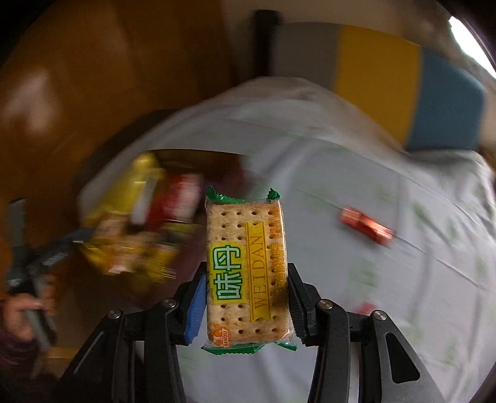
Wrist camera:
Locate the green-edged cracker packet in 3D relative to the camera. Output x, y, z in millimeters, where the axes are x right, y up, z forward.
(0, -29, 103)
